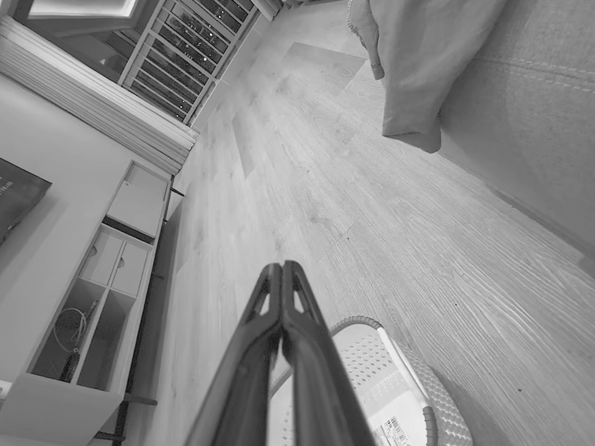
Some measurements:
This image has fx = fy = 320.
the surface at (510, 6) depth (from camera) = 9.5 inches
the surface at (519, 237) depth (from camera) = 20.7 inches
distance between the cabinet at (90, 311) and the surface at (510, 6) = 71.6 inches
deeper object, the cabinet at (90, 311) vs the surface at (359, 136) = the cabinet at (90, 311)
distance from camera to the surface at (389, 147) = 34.9 inches
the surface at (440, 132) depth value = 14.6 inches
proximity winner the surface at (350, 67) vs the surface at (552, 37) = the surface at (552, 37)
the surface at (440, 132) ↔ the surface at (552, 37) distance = 6.3 inches
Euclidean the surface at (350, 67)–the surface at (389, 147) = 24.0 inches
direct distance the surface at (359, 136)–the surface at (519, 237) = 23.9 inches
